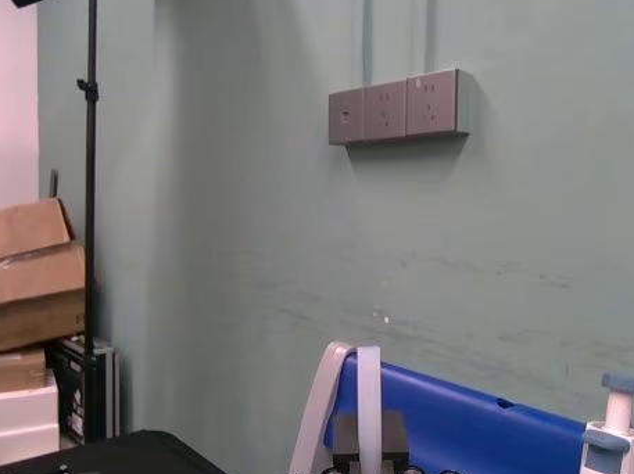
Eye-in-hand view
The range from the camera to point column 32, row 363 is 169 cm.
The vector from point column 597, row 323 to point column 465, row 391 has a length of 38 cm.
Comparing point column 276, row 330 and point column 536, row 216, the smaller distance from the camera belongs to point column 536, row 216.
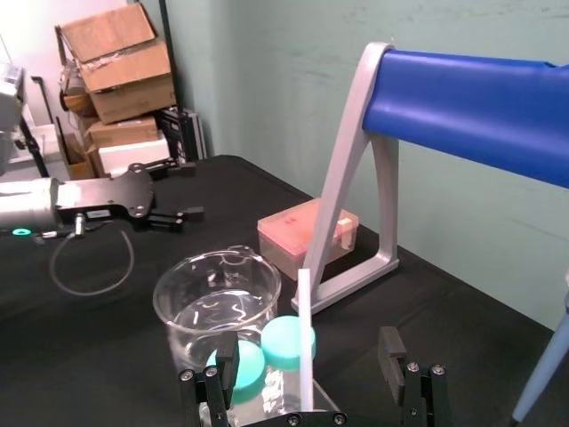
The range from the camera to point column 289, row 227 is 47 cm.
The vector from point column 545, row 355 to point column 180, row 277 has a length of 26 cm.
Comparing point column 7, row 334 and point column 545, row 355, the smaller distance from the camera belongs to point column 545, row 355.
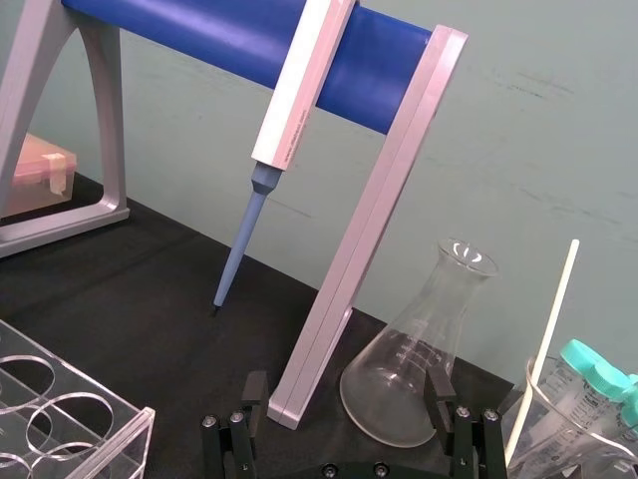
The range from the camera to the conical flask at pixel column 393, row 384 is 27 cm.
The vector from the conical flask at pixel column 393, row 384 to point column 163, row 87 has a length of 70 cm.
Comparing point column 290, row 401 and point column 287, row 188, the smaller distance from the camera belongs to point column 290, row 401.
